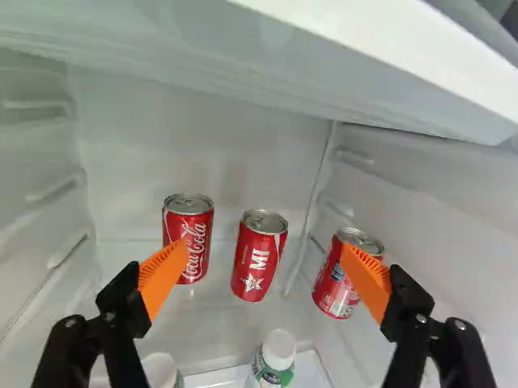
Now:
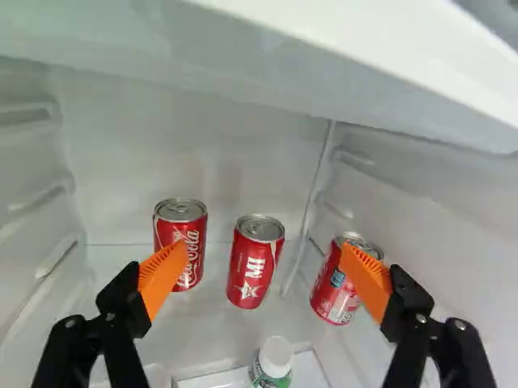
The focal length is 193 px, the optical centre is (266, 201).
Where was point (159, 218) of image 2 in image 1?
[169, 211]
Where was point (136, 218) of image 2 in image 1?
[144, 214]
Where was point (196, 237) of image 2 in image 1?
[203, 230]
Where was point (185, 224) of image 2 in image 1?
[193, 216]
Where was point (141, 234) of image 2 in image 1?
[149, 230]
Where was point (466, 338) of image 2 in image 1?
on the gripper
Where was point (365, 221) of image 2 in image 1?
[366, 219]
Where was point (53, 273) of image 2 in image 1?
[63, 265]
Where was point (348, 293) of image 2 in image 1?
[349, 287]
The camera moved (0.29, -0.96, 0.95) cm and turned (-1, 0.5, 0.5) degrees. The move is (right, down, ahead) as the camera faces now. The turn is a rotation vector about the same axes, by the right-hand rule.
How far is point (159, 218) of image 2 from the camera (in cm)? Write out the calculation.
In image 1: (169, 211)
Lens distortion: small
With the camera's turn undone = (169, 211) rotated by (1, -0.5, -0.5) degrees = (167, 209)
Parallax in y = 209 - 218 = -9 px, too small to triangulate
Estimated depth: about 19.4 cm
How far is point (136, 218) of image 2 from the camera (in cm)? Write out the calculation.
In image 1: (144, 214)
Lens distortion: small
With the camera's turn undone = (144, 214) rotated by (1, -0.5, -0.5) degrees = (142, 212)
Parallax in x = 142 - 136 = 6 px, too small to triangulate
Estimated depth: about 29.3 cm
